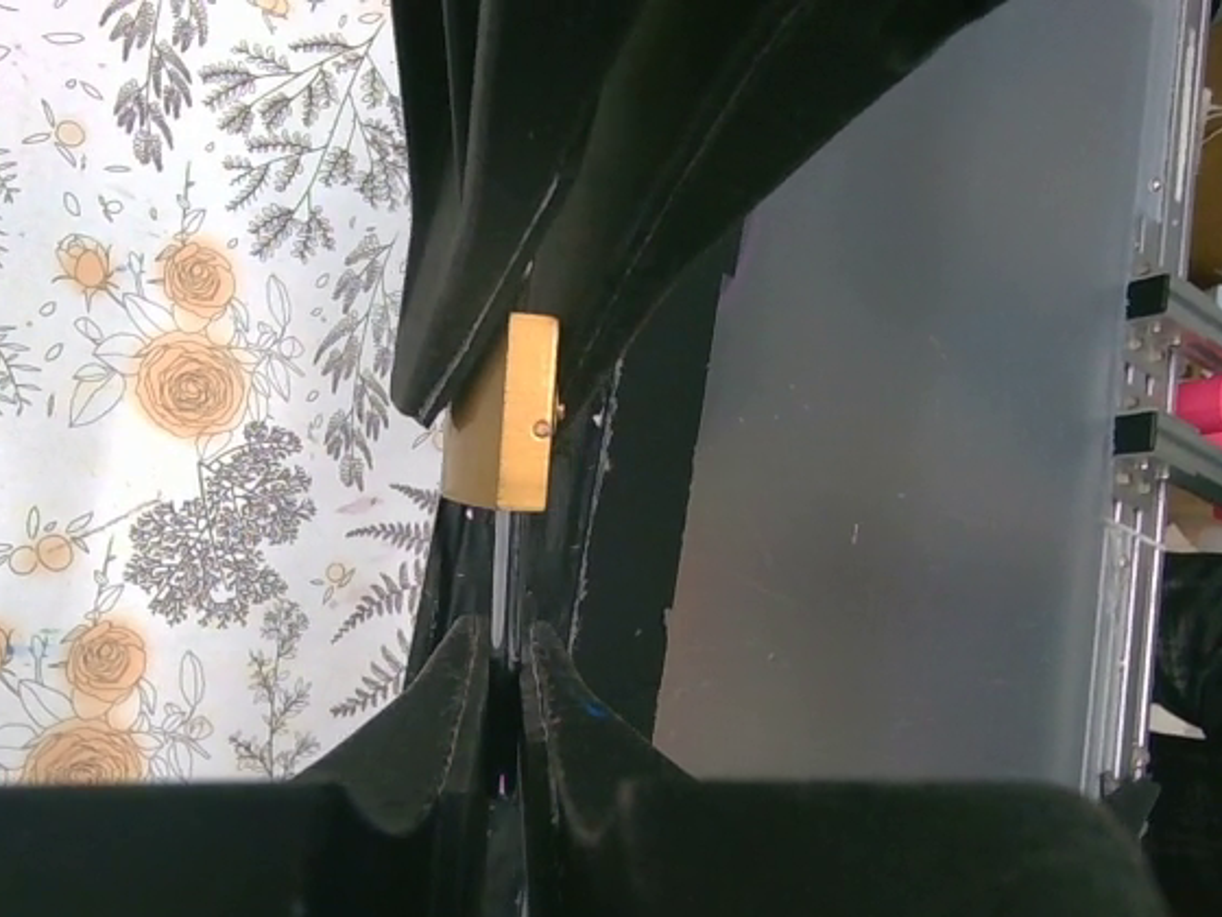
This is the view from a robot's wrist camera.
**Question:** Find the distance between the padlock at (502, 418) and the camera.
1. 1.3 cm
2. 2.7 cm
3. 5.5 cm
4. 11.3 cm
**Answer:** 4

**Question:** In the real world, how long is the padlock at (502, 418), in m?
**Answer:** 0.026 m

